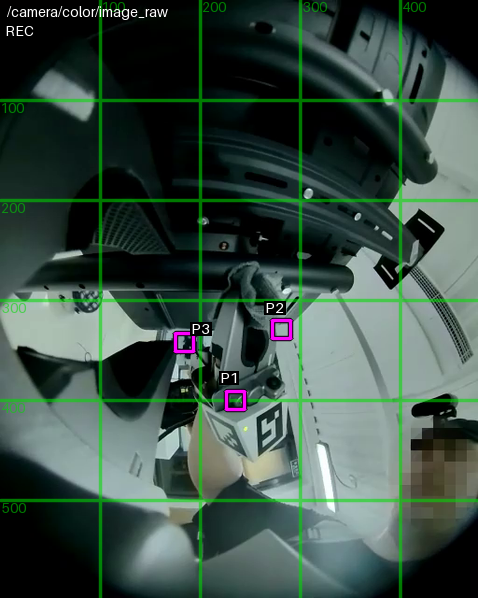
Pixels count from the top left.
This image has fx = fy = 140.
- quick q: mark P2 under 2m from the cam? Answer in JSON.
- {"answer": false}
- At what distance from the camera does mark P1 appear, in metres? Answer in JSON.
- {"answer_m": 0.133}
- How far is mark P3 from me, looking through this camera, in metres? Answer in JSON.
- {"answer_m": 3.158}
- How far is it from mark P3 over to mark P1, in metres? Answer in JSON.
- {"answer_m": 3.452}
